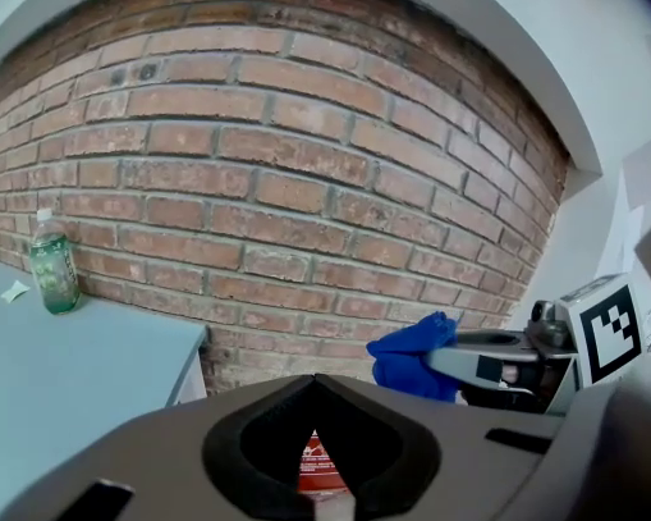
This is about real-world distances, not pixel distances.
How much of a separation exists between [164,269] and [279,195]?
246 millimetres

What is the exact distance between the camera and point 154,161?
230mm

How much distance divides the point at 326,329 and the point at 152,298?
14.32 inches

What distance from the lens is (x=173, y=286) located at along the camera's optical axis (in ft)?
0.979

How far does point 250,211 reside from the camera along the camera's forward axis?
0.287 metres

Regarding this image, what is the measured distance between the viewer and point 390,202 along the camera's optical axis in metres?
0.323

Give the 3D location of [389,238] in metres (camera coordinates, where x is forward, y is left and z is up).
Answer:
(0.344, -0.115, 0.040)

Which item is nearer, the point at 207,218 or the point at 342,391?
the point at 342,391

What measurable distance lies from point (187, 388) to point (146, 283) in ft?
0.755

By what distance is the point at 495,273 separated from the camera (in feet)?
1.418

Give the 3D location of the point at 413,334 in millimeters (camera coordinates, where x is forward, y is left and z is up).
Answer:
(159, -80, -65)

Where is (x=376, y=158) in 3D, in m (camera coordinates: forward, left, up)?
(0.295, -0.083, 0.166)

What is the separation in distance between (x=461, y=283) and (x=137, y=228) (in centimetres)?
68.1

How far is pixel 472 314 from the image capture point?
0.465m

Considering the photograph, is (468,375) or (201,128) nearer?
(468,375)

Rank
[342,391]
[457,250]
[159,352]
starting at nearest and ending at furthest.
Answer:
1. [342,391]
2. [159,352]
3. [457,250]

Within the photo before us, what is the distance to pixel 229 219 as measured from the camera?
285mm

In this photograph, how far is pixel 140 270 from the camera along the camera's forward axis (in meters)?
0.276

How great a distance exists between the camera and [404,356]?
158mm

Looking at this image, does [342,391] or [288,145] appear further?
[288,145]

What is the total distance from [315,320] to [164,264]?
306 mm

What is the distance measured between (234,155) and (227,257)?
0.533ft

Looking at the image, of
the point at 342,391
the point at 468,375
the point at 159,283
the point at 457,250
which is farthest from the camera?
the point at 457,250
